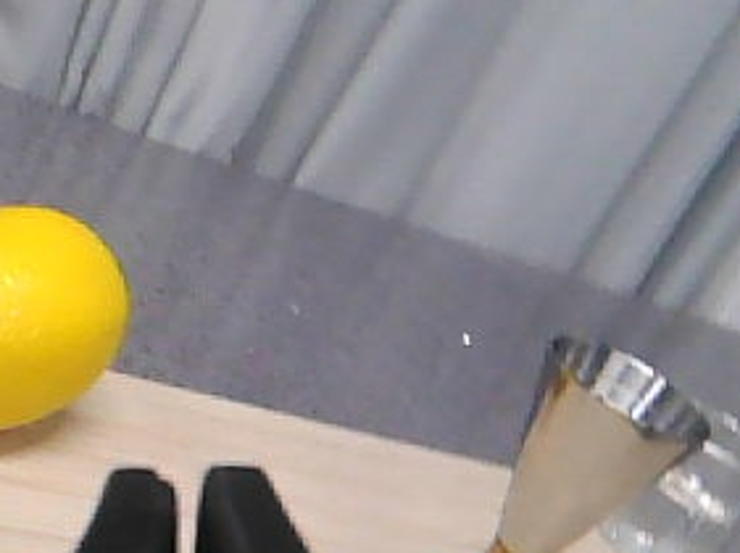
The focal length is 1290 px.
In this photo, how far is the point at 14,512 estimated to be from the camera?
14.45 inches

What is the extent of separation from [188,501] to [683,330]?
669 millimetres

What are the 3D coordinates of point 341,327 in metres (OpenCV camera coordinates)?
(-0.015, 0.026, 0.673)

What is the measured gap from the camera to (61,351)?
37.2cm

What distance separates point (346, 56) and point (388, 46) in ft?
0.10

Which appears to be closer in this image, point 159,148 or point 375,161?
point 159,148

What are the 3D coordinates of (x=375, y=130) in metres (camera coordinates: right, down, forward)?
(0.004, -0.095, 0.850)

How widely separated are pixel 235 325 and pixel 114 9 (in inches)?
9.12

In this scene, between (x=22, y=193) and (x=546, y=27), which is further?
(x=546, y=27)

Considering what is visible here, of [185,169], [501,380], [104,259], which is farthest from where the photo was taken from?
[185,169]

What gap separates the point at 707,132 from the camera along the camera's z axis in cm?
96.7

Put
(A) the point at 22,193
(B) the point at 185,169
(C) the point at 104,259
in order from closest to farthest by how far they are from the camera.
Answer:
(C) the point at 104,259 < (A) the point at 22,193 < (B) the point at 185,169

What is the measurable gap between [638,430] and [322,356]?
296mm

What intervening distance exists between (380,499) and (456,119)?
44.6cm

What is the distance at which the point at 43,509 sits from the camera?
0.38 m

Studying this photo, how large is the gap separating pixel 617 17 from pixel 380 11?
0.565ft

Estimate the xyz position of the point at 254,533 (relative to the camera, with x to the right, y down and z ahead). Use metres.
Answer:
(-0.009, 0.019, 0.099)

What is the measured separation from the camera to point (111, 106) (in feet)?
2.56

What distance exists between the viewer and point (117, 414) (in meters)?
0.45

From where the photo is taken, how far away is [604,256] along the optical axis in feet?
3.27

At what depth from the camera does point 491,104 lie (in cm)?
90.8

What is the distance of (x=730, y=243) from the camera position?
1.04 metres

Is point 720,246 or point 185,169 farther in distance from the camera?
point 720,246
